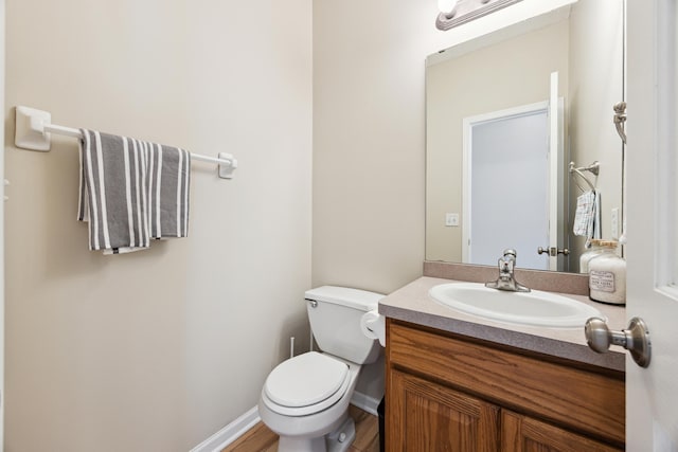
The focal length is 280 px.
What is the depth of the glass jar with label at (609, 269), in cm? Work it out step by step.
Edges: (608, 241), (607, 304)
True size ≈ 20.5 cm
Apparent size = √((608 - 607)² + (304 - 241)²) = 63 px
Distance = focal length · true size / apparent size = 280 · 20.5 / 63 = 91.1 cm
